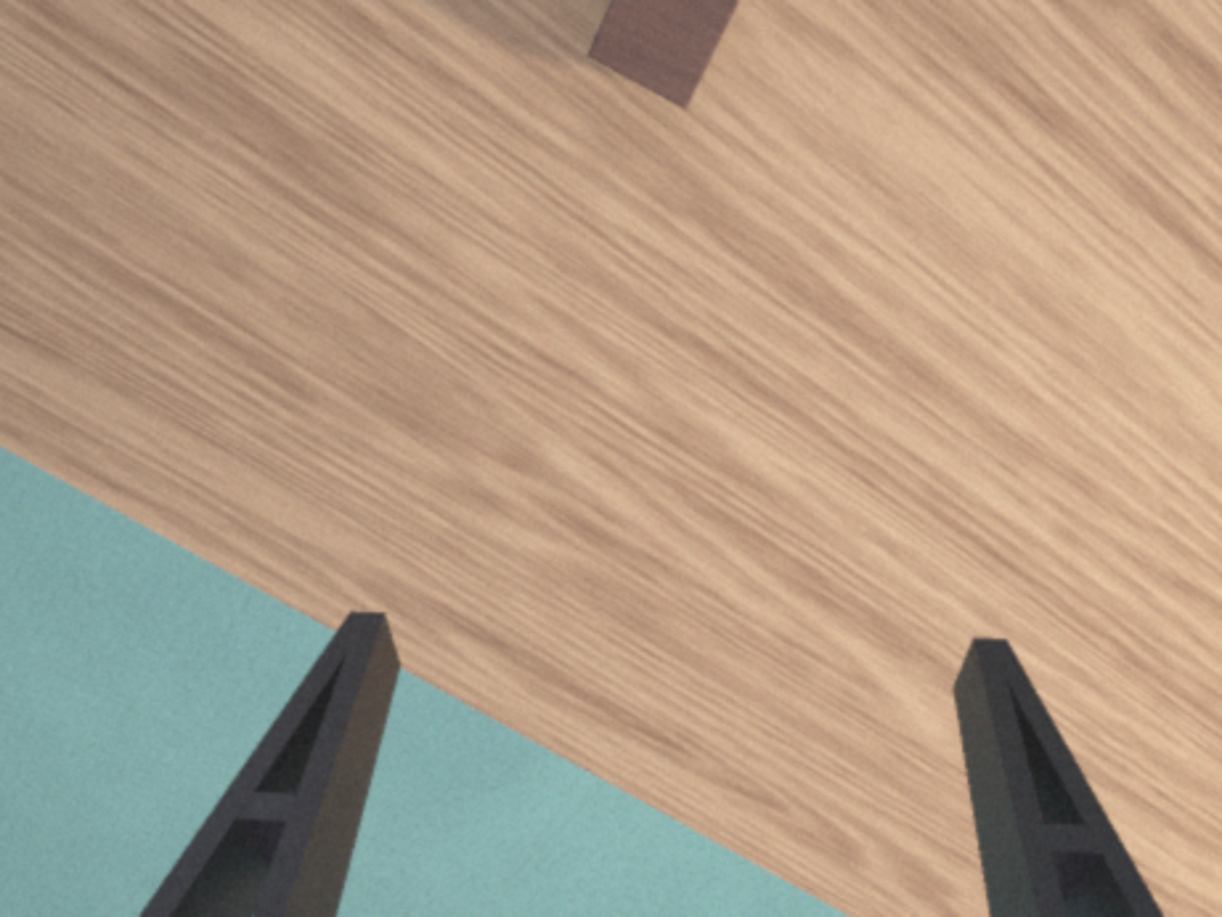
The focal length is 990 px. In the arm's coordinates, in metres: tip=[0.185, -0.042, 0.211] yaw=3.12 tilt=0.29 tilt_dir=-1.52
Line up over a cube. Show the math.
Cube: at (664, 27)
Spot straight below the gripper: (710, 224)
Gap right in the picture ≈ -0.014 m
Gap up in the picture ≈ 0.057 m
Picture right, in the arm's axes = (cos(yaw), sin(yaw)) = (cos(3.12), sin(3.12)) = (-1.000, 0.022)
Picture up, in the arm's axes = (-sin(yaw), cos(yaw)) = (-0.022, -1.000)
Move = gap right × picture right + gap up × picture up = -0.014 × (-1.000, 0.022) + 0.057 × (-0.022, -1.000) = (0.013, -0.057) m
Target = tip + move = (0.185, -0.042) + (0.013, -0.057) = (0.198, -0.099) m
Length of the move = √(0.013² + (-0.057)²) = 0.058 m
Lined up to begin with (within 0.02 m)? 0.058 ≥ 0.02, so no
